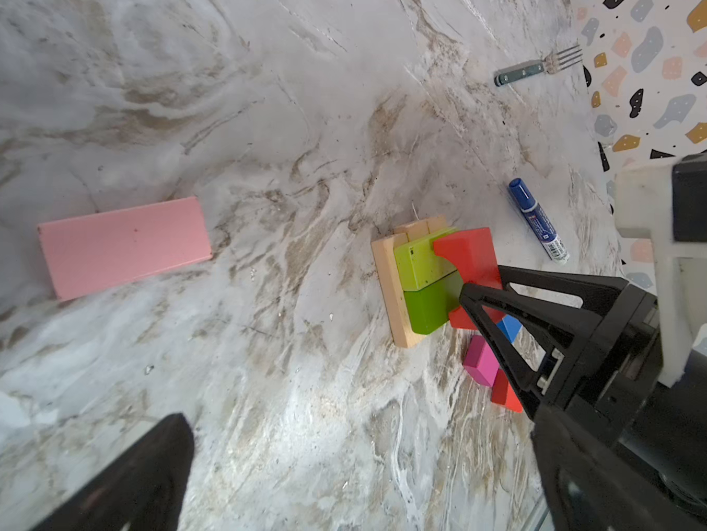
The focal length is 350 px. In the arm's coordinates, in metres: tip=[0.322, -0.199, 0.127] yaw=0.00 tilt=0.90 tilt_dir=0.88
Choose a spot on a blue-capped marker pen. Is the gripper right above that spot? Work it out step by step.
Blue-capped marker pen: at (537, 221)
Where the gripper would land: (218, 372)
Error right in the image ≈ 0.336 m
Error up in the image ≈ 0.115 m
Image right, in the arm's axes = (cos(yaw), sin(yaw)) = (cos(0.00), sin(0.00)) = (1.000, 0.000)
Image up, in the arm's axes = (-sin(yaw), cos(yaw)) = (0.000, 1.000)
Move = error right × image right + error up × image up = 0.336 × (1.000, 0.000) + 0.115 × (0.000, 1.000) = (0.336, 0.115) m
New position = tip + move = (0.322, -0.199) + (0.336, 0.115) = (0.658, -0.084) m
Distance to move = √(0.336² + 0.115²) = 0.355 m
Lined up (within 0.02 m)? 0.355 ≥ 0.02, so no
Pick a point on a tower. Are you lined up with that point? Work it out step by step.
Tower: at (426, 307)
Where the gripper would land: (218, 372)
Error right in the image ≈ 0.130 m
Error up in the image ≈ 0.029 m
Image right, in the arm's axes = (cos(yaw), sin(yaw)) = (cos(0.00), sin(0.00)) = (1.000, 0.000)
Image up, in the arm's axes = (-sin(yaw), cos(yaw)) = (0.000, 1.000)
Move = error right × image right + error up × image up = 0.130 × (1.000, 0.000) + 0.029 × (0.000, 1.000) = (0.130, 0.029) m
New position = tip + move = (0.322, -0.199) + (0.130, 0.029) = (0.452, -0.170) m
Distance to move = √(0.130² + 0.029²) = 0.133 m
Lined up (within 0.02 m)? 0.133 ≥ 0.02, so no
